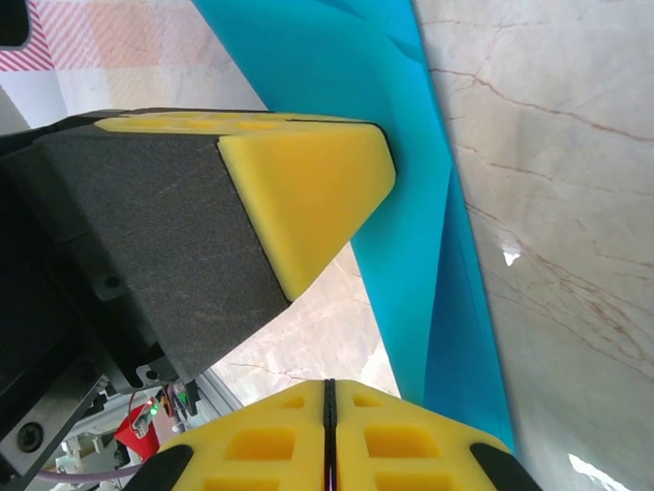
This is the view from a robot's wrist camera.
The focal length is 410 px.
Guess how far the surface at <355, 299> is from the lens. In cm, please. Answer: around 13cm
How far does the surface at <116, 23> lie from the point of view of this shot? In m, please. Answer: around 0.26m
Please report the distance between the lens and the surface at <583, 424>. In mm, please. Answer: around 80mm
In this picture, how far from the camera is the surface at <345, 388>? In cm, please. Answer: around 8cm
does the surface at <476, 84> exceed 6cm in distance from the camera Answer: yes
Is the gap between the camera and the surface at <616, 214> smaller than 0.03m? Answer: no
